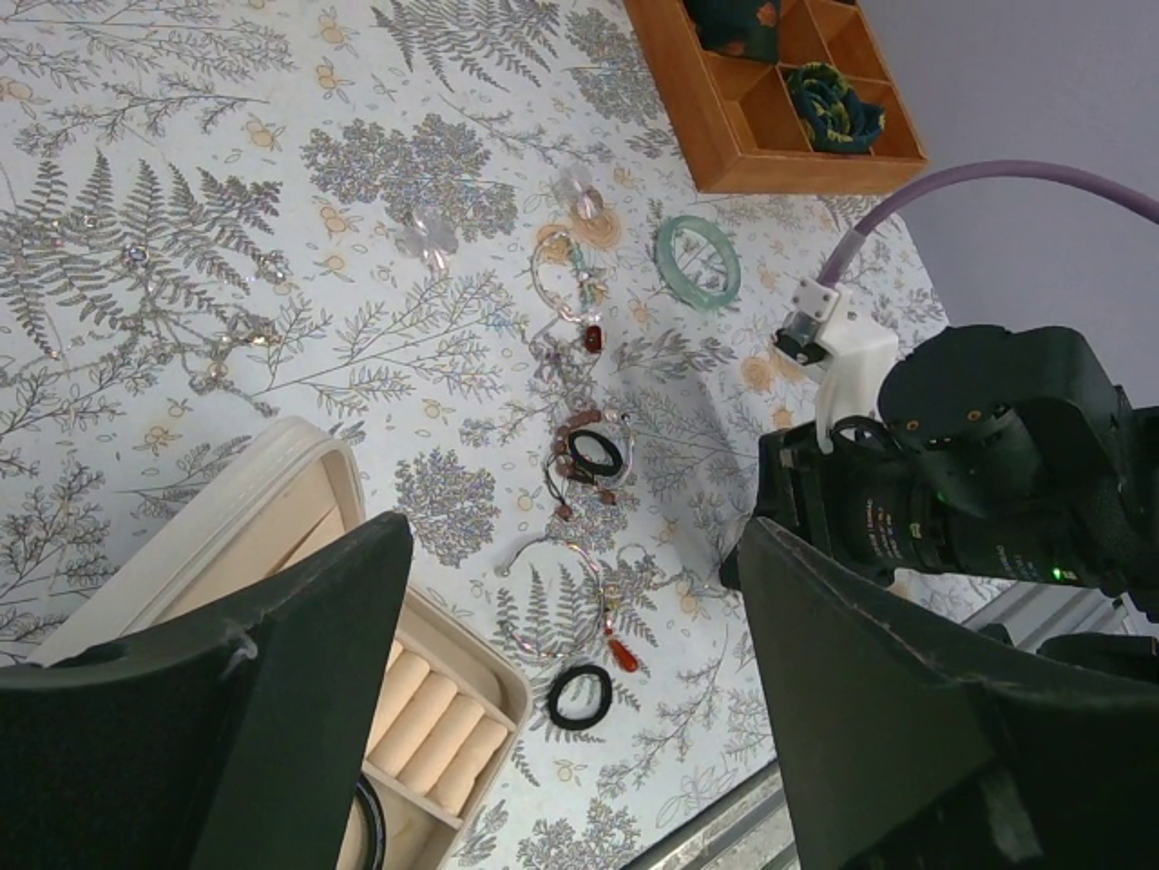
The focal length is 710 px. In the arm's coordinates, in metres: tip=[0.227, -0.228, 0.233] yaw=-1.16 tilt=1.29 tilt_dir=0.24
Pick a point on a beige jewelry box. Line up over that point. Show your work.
Beige jewelry box: pixel (287, 497)
Spot straight below the gripper: (336, 631)
Offset right in the picture ≈ -0.043 m
Offset up in the picture ≈ 0.031 m
Picture right, in the arm's axes = (cos(yaw), sin(yaw)) = (cos(-1.16), sin(-1.16)) = (0.399, -0.917)
Picture up, in the arm's axes = (-sin(yaw), cos(yaw)) = (0.917, 0.399)
Move = offset right × picture right + offset up × picture up = -0.043 × (0.399, -0.917) + 0.031 × (0.917, 0.399) = (0.011, 0.052) m
New position = tip + move = (0.227, -0.228) + (0.011, 0.052) = (0.238, -0.176) m
Length of the move = √(0.011² + 0.052²) = 0.053 m
Lined up before moving (within 0.02 m)? 0.053 ≥ 0.02, so no
